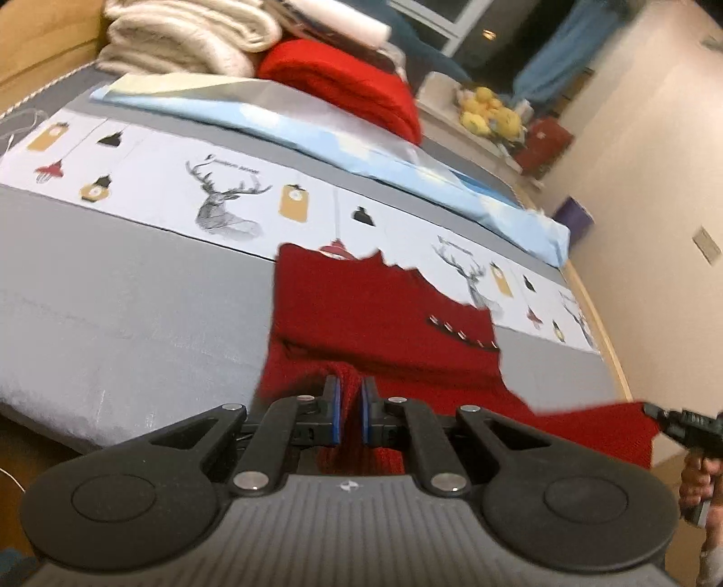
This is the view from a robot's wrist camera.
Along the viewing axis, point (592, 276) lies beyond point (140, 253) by 0.979 m.
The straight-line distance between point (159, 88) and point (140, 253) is 0.578 m.
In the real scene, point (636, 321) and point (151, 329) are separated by 1.714 m, point to point.
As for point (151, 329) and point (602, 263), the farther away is point (602, 263).
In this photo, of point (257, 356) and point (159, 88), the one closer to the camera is point (257, 356).
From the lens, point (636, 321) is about 1.128 m away.
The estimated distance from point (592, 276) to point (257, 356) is 1.683 m.
